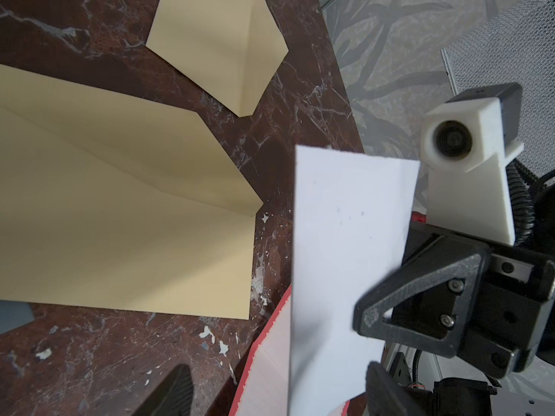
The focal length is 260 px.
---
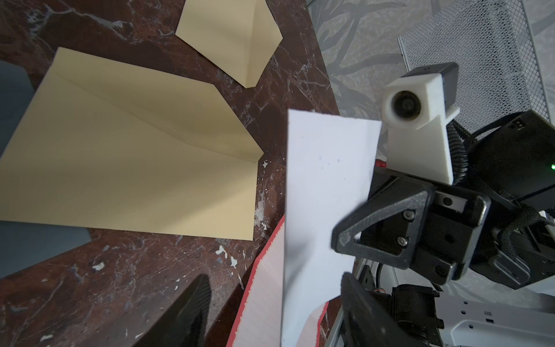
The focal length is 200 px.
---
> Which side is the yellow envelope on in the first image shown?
Left
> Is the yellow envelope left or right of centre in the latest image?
Left
